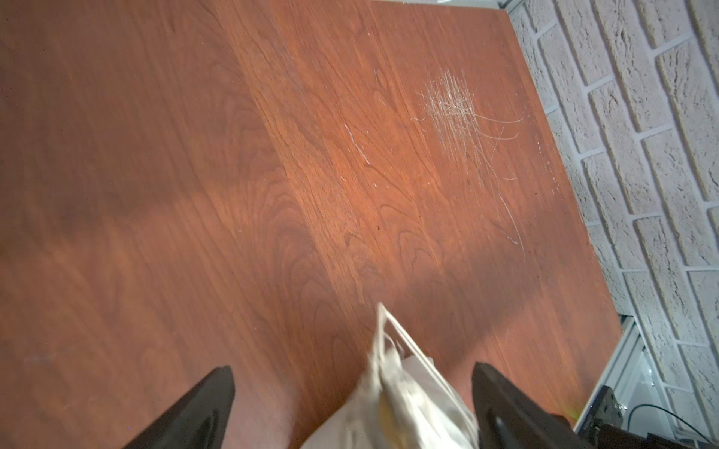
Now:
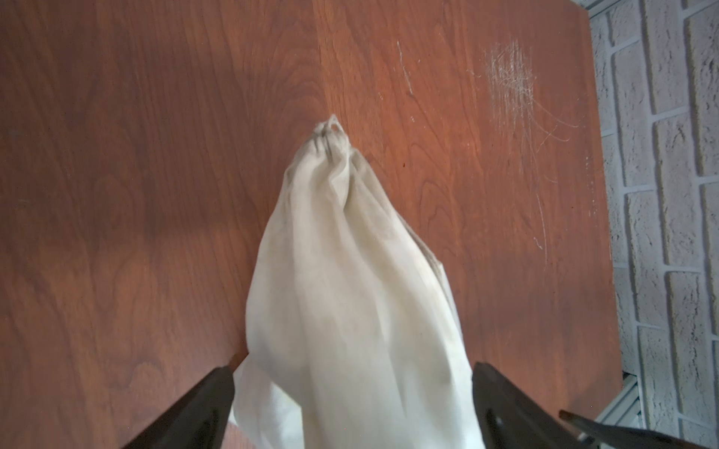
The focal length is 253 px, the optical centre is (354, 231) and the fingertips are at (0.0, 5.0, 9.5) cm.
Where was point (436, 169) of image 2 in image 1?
[406, 218]
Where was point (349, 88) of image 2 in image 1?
[315, 185]
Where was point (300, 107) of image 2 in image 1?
[280, 221]
